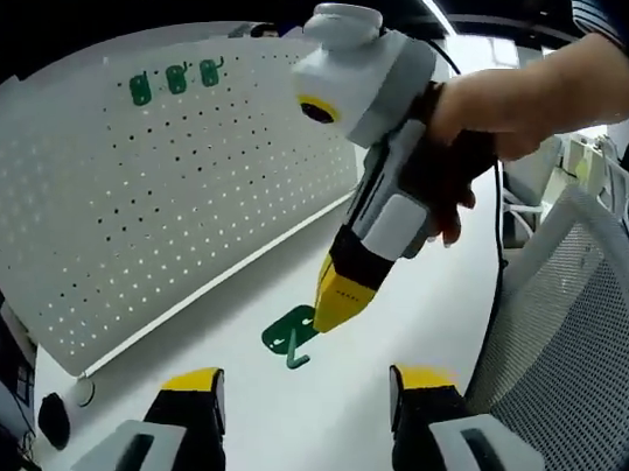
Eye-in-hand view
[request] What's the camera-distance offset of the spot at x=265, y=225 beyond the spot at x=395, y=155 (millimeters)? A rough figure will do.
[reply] 316 mm
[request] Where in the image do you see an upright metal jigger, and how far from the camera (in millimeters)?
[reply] not in frame
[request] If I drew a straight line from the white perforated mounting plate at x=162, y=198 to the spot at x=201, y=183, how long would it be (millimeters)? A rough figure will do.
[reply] 60 mm
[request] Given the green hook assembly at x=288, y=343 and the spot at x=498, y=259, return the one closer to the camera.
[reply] the green hook assembly at x=288, y=343
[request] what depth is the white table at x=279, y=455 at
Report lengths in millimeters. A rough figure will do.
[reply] 146 mm
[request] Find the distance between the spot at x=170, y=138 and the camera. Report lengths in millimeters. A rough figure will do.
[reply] 266 mm
